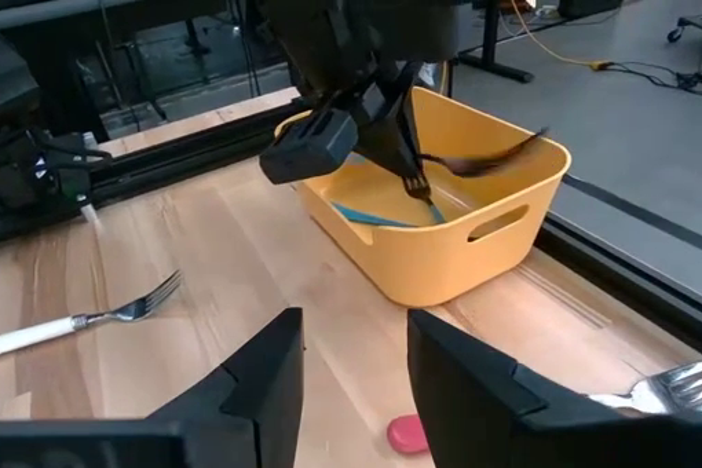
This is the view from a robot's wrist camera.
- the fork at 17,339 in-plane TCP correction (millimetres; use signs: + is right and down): (-229, +119)
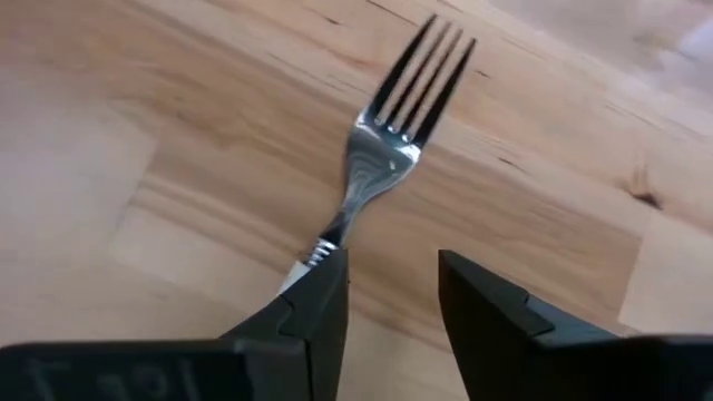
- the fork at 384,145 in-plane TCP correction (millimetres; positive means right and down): (-3, -30)
